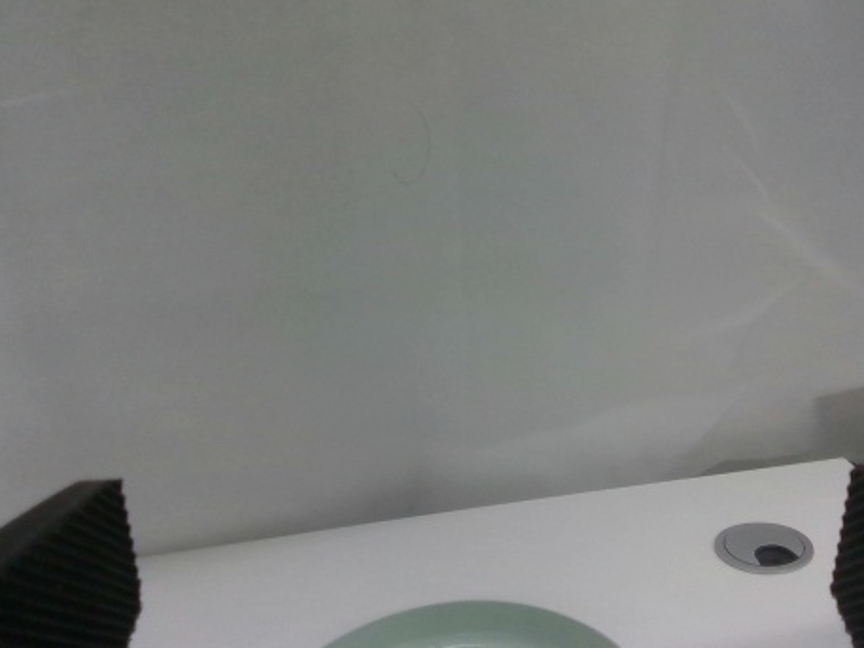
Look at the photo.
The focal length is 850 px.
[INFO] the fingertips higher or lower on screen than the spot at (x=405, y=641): higher
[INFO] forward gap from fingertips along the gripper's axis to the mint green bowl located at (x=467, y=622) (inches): 10.6
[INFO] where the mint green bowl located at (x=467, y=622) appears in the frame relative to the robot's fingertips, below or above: below
